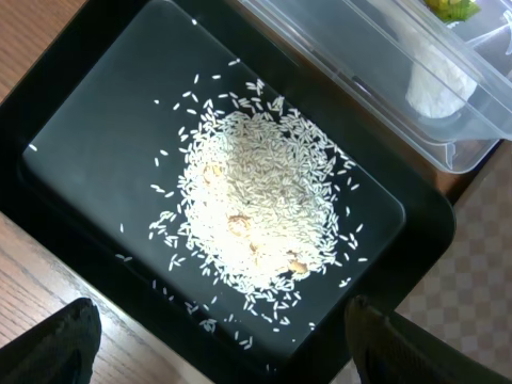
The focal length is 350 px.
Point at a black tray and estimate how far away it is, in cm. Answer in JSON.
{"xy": [69, 188], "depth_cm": 24.8}
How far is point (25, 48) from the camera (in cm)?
24.4
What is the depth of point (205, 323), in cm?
25.6
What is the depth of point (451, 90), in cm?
18.7
